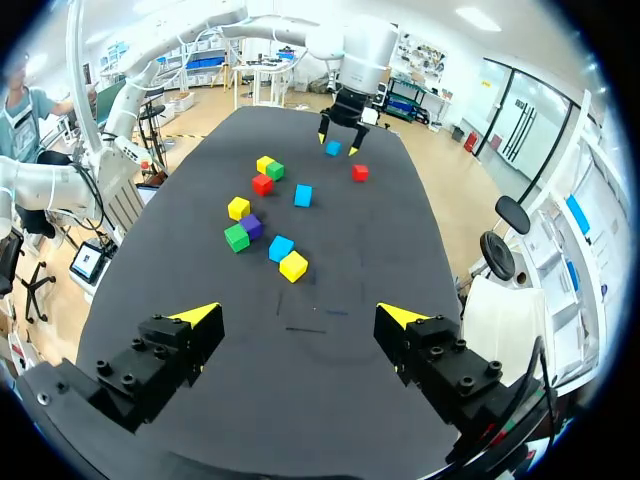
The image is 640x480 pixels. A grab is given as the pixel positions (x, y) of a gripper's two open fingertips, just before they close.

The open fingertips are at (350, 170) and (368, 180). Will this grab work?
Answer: Yes

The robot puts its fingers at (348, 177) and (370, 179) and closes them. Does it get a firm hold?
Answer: Yes

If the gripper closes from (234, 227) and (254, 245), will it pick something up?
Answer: Yes

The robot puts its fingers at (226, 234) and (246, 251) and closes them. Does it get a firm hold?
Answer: Yes

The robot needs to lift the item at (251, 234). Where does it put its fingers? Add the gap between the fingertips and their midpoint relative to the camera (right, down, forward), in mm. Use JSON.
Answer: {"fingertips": [[231, 222], [257, 251]], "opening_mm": 79, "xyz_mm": [-106, 7, 353]}

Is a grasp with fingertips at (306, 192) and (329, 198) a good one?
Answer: No

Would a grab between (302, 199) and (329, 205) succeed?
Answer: No

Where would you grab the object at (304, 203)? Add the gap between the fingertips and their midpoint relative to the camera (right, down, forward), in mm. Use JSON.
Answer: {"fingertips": [[290, 197], [314, 200]], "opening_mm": 50, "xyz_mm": [-7, -68, 428]}

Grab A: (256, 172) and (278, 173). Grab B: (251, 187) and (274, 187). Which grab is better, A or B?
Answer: B

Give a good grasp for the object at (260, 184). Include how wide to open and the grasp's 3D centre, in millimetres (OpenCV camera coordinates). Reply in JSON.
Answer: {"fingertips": [[248, 184], [277, 191]], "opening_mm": 67, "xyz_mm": [-91, -94, 434]}

